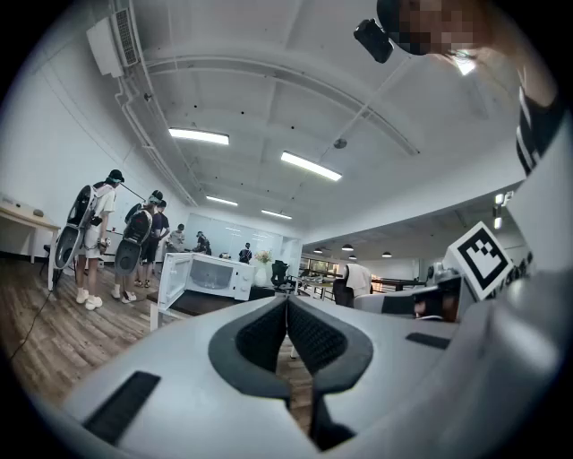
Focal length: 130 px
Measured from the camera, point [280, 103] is 6.6 feet away.
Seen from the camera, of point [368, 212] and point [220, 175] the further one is point [220, 175].
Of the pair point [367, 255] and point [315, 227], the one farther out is point [367, 255].
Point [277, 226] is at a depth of 21.0 feet.
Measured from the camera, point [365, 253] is 22.4 feet away.
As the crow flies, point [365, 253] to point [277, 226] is 16.5 feet.
